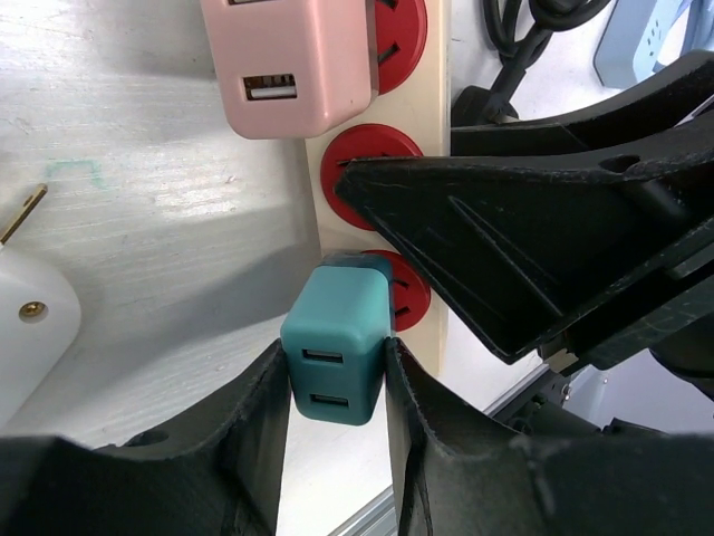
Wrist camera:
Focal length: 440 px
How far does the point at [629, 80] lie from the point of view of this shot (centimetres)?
30.6 centimetres
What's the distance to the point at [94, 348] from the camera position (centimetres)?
13.3 centimetres
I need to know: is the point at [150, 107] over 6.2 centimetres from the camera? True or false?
true
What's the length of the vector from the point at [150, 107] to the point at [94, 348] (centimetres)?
7.5 centimetres
